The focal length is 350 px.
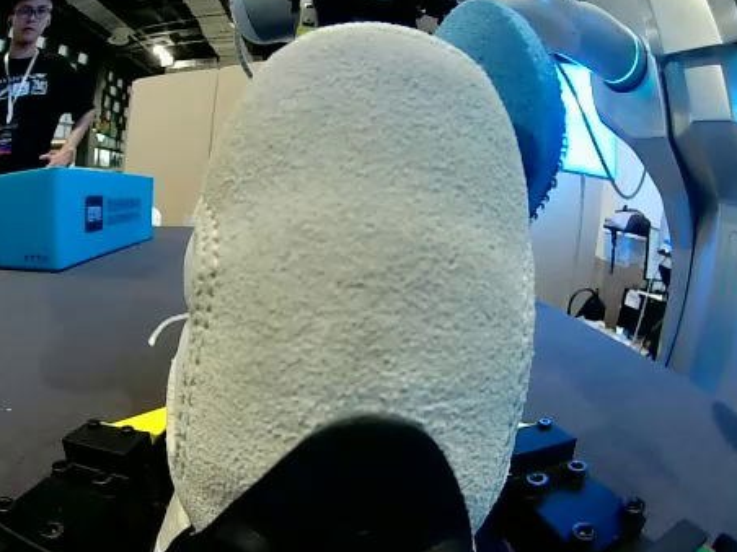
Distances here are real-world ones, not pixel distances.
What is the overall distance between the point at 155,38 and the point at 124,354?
6.549m

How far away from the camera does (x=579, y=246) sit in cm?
238.1

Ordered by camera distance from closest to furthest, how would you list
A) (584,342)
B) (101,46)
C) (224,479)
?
(224,479) → (584,342) → (101,46)

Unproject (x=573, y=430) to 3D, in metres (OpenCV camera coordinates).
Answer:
(0.112, 0.081, 0.148)

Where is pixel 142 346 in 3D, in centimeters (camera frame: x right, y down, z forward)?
(-14.7, 4.7, 18.8)

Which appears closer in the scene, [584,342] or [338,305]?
[338,305]

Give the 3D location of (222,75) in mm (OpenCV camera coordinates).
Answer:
(-1020, -1487, 2053)

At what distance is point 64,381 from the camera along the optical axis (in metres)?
0.125

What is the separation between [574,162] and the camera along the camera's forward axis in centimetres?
157.9

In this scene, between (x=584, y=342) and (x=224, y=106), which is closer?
(x=584, y=342)

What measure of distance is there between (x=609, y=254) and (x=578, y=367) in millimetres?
2951

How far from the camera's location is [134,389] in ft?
0.461

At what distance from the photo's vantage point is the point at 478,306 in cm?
5.5

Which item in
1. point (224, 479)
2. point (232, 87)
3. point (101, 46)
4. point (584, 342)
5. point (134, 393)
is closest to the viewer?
point (224, 479)

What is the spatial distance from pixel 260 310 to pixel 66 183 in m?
0.470

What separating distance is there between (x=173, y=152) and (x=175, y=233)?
6.143 ft

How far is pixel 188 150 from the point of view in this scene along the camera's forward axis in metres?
2.152

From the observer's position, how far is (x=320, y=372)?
49 mm

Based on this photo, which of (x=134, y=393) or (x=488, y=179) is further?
(x=134, y=393)

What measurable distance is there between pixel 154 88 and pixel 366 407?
2947 mm

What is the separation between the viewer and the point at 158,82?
200.0cm

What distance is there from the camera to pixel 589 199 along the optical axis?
2372mm

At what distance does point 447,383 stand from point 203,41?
6488mm
